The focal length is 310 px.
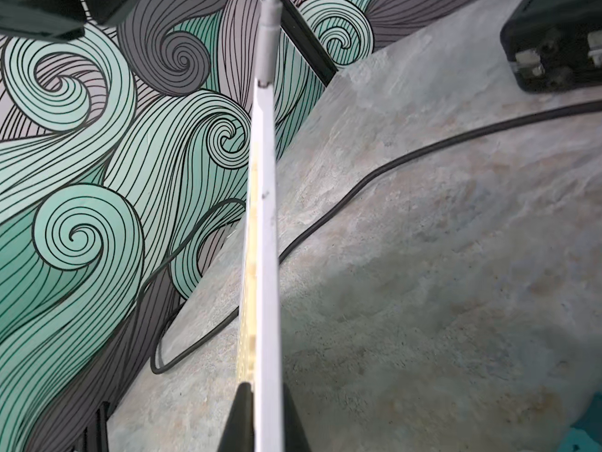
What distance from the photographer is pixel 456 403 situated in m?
0.187

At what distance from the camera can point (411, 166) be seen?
0.330m

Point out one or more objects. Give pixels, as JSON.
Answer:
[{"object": "keyboard", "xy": [265, 237]}]

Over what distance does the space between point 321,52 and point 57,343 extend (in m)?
0.687

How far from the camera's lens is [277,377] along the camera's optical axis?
6.5cm

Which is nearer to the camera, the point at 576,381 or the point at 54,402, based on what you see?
the point at 576,381

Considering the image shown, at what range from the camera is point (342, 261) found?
31.0 cm

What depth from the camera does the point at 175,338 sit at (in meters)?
0.437

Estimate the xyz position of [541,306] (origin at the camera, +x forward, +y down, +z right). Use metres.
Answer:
(0.193, 0.041, 0.131)

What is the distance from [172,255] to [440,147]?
0.430 m

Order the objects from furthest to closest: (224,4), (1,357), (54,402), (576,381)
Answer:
(224,4), (54,402), (1,357), (576,381)

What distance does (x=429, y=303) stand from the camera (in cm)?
23.2

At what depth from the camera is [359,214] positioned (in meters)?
0.336

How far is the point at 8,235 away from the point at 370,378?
484 mm

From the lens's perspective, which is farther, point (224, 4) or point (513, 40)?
point (224, 4)

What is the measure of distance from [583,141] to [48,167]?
57.9 centimetres

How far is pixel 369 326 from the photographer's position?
249 mm

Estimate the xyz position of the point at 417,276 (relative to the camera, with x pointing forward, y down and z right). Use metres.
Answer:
(0.251, 0.035, 0.086)
